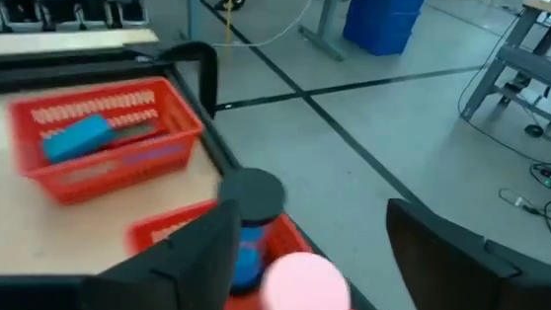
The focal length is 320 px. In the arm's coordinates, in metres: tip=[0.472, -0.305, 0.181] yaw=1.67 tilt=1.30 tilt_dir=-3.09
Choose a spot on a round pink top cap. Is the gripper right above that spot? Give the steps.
Round pink top cap: at (305, 293)
Spot straight below the gripper: (284, 309)
Gap right in the picture: about 0.011 m
Gap up in the picture: about 0.008 m
Picture right, in the arm's axes = (cos(yaw), sin(yaw)) = (cos(1.67), sin(1.67)) = (-0.099, 0.995)
Picture up, in the arm's axes = (-sin(yaw), cos(yaw)) = (-0.995, -0.099)
Move = gap right * picture right + gap up * picture up = 0.011 * (-0.099, 0.995) + 0.008 * (-0.995, -0.099) = (-0.009, 0.010) m
Goal = tip + move = (0.472, -0.305) + (-0.009, 0.010) = (0.463, -0.295) m
Distance to move = sqrt((-0.009)^2 + 0.010^2) = 0.013 m
Lined up (within 0.02 m)? 0.013 < 0.02, so yes
